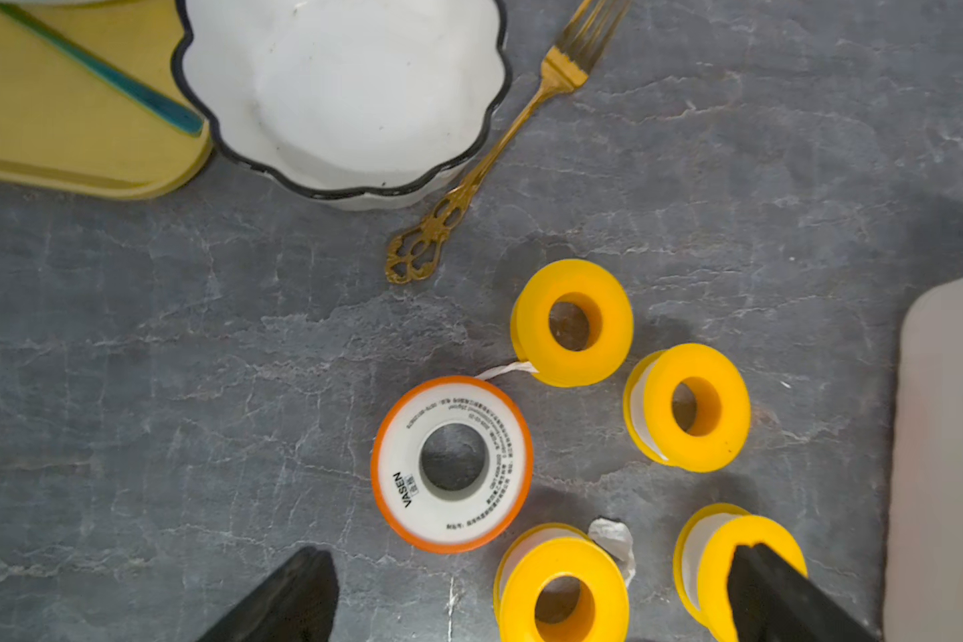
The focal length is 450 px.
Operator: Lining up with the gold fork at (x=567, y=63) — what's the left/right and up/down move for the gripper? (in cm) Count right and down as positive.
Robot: [2.2, -8.9]
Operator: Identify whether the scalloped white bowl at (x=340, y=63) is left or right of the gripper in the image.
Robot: left
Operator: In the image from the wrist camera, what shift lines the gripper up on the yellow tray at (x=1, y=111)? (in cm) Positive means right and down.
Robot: [-24.2, -7.1]
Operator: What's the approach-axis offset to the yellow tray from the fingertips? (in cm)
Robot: 16.0
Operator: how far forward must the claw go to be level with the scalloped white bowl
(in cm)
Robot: 19.7
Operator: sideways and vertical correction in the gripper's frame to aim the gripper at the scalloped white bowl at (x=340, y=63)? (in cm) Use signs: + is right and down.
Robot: [-9.7, -8.9]
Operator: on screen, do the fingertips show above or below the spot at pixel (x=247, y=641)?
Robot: above
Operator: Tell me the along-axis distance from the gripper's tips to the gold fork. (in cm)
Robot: 23.4
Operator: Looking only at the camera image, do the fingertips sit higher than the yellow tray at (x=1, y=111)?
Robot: no
